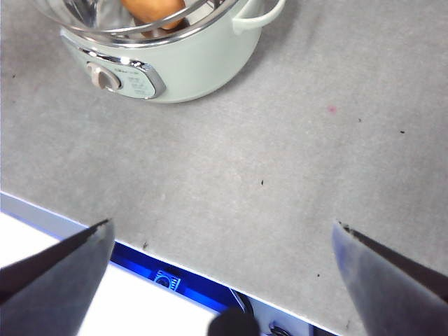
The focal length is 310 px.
Question: Move the end effector until it points at the pot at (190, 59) — how far in each direction, sideways and vertical? A rough figure will do. Use a full sentence.
Answer: Depth aside, aligning with the pot needs a move of 2 inches to the left and 2 inches up.

Question: How far ahead of the fingertips, along the gripper's axis, is the pot? A rough figure will do. Use a full sentence.
Answer: To be level with the pot, the gripper must still advance 9 inches.

Question: left or right of the jaws: the orange-brown potato
Use a full sentence.
Answer: Compared with the jaws, the orange-brown potato is off to the left.

Question: What is the distance between the camera and the orange-brown potato? A rough figure will do. Use a full sentence.
Answer: The distance between the lens and the orange-brown potato is 14 inches.

Question: What's the end-effector-frame vertical offset between the gripper's line and the orange-brown potato? A rough figure will do. Use a full sentence.
Answer: According to the wrist camera, the orange-brown potato sits relative to the claw's center line at 4 inches up.

